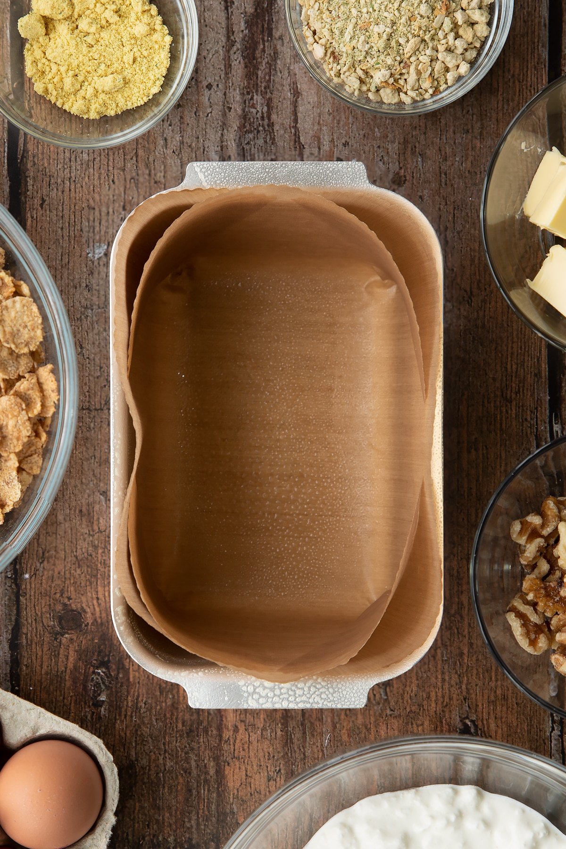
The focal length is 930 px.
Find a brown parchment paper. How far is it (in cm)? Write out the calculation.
Location: (235, 409)
Edges: (272, 188), (272, 678)
Apparent size = 678 - 188 = 490 px
True size ~ 21.7 cm
Depth = focal length * true size / apparent size = 930 * 21.7 / 490 = 41.2 cm
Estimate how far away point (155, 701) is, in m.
0.425
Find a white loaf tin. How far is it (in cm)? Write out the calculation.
Location: (140, 633)
Edges: (233, 705), (250, 162)
Apparent size = sqrt((250 - 233)**2 + (705 - 162)**2) = 543 px
True size ~ 22.9 cm
Depth = focal length * true size / apparent size = 930 * 22.9 / 543 = 39.2 cm
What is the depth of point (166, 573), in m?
0.408
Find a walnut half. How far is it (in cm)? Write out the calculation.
Location: (528, 626)
Edges: (514, 598), (542, 652)
Apparent size = sqrt((542 - 514)**2 + (652 - 598)**2) = 61 px
True size ~ 2.7 cm
Depth = focal length * true size / apparent size = 930 * 2.7 / 61 = 41.2 cm
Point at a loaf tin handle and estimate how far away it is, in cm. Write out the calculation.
Location: (274, 693)
Edges: (186, 691), (367, 693)
Apparent size = sqrt((367 - 186)**2 + (693 - 691)**2) = 181 px
True size ~ 7.7 cm
Depth = focal length * true size / apparent size = 930 * 7.7 / 181 = 39.6 cm
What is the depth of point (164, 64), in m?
0.411
